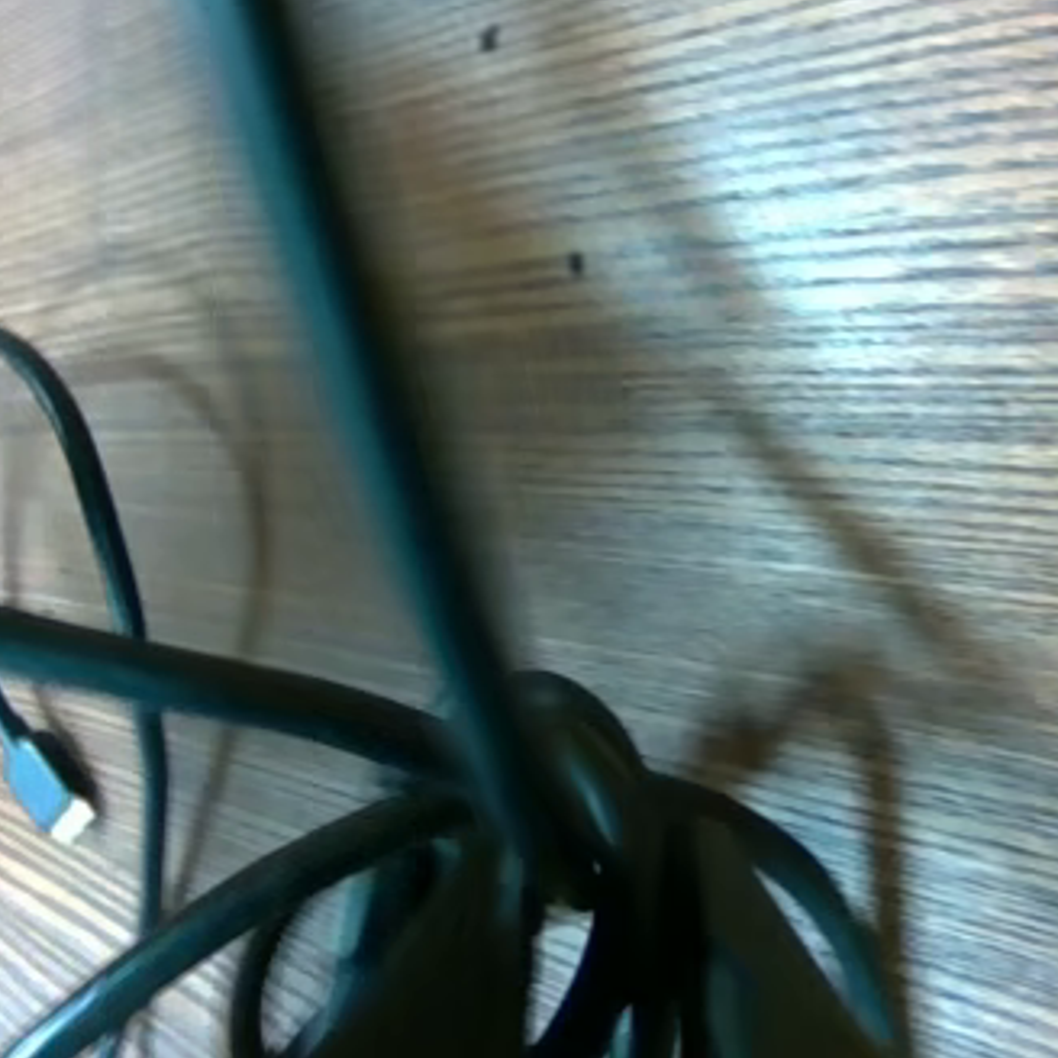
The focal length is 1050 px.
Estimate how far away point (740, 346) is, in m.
0.134
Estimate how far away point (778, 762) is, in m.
0.136
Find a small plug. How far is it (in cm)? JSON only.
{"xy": [46, 775], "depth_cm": 25.4}
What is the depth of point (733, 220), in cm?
13.3
